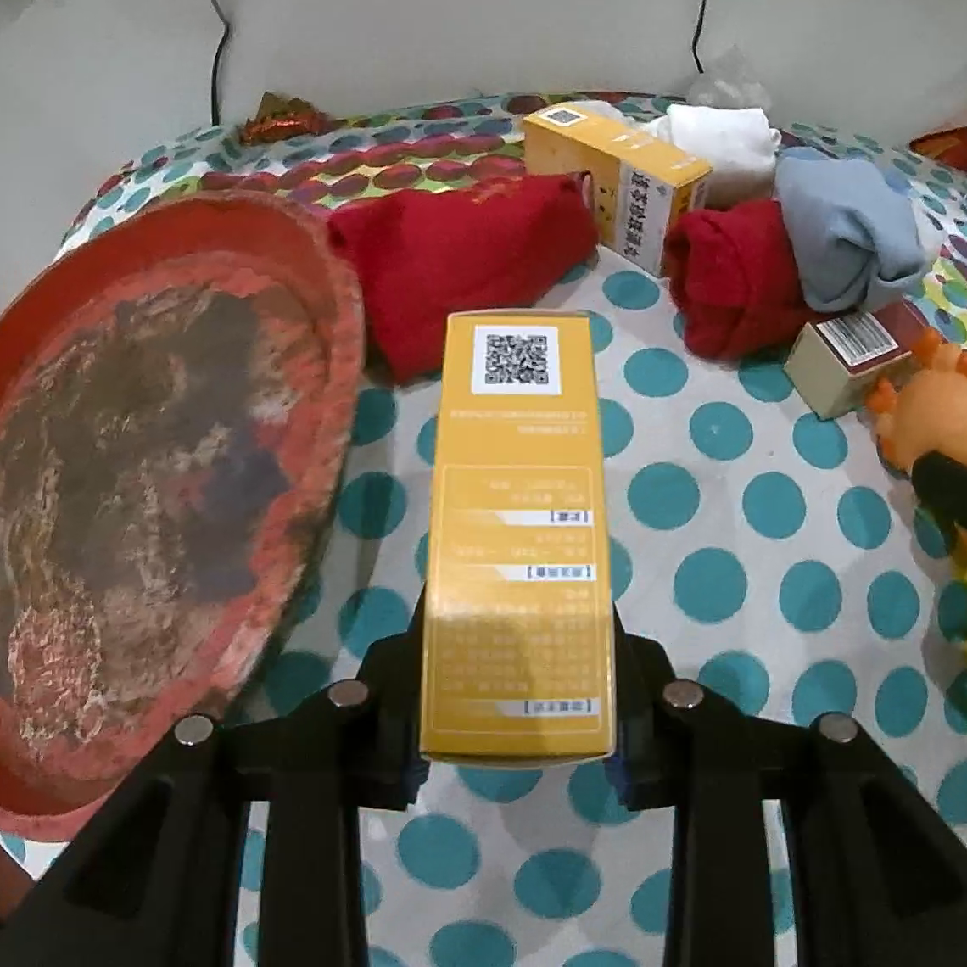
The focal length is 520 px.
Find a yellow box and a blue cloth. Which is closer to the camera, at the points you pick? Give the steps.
Yellow box: at (520, 598), depth ≈ 8.1 cm
Blue cloth: at (854, 235), depth ≈ 12.6 cm
Compare the depths: 8.1 < 12.6
Closer to the camera: yellow box
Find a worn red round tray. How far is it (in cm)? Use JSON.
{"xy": [124, 483], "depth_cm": 18.1}
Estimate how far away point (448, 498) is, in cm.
8.9
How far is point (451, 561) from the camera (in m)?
0.08
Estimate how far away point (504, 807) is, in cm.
12.3
